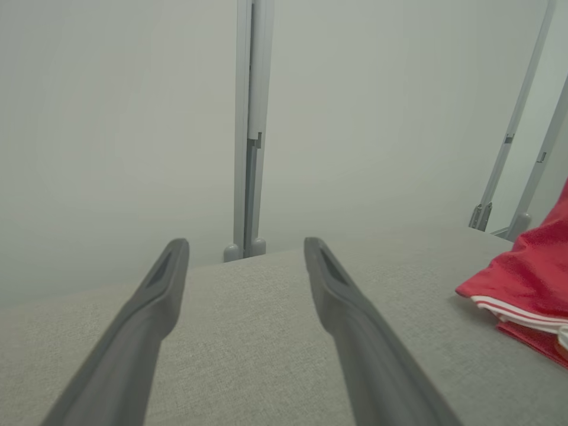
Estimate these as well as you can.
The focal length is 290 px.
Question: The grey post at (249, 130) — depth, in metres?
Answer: 0.627

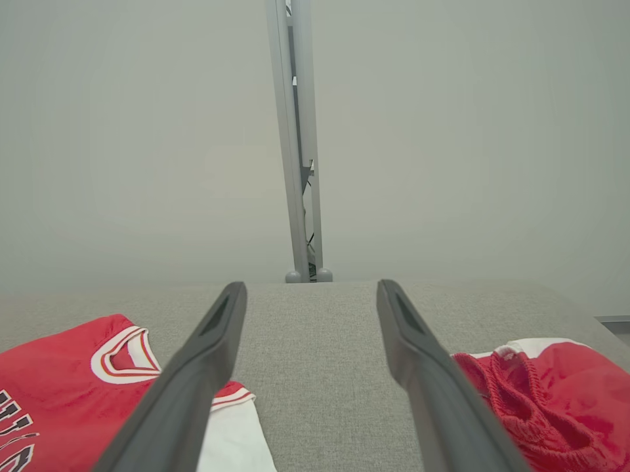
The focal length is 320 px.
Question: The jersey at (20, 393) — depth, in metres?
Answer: 0.255

